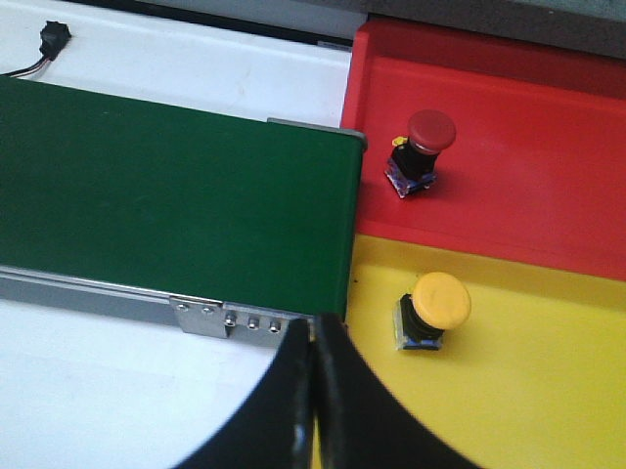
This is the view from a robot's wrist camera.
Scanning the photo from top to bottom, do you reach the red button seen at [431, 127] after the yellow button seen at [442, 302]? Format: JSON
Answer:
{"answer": "no"}
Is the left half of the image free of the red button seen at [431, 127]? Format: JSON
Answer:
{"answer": "yes"}
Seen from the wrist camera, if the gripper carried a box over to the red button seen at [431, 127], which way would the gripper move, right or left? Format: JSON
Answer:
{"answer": "right"}
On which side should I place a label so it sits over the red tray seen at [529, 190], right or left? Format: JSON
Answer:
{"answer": "right"}
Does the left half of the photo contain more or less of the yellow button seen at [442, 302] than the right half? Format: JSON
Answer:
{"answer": "less"}
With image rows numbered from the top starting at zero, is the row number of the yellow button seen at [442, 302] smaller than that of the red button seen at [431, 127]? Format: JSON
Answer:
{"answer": "no"}
